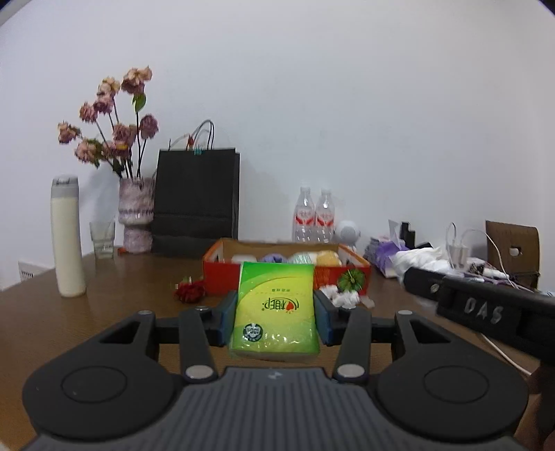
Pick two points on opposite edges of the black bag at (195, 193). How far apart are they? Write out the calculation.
Actual size ≈ 30.4 cm
Edge pixels: (194, 257), (196, 154)
Apparent size = √((196 - 194)² + (257 - 154)²) = 103 px
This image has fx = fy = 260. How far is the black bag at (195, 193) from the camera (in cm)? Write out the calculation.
Depth = focal length × actual size / apparent size = 260 × 30.4 / 103 = 76.7 cm
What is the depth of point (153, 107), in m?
0.78
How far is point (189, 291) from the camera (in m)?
0.42
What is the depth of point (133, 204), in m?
0.71
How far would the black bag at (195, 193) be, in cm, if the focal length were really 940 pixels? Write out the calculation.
Depth = focal length × actual size / apparent size = 940 × 30.4 / 103 = 277.4 cm
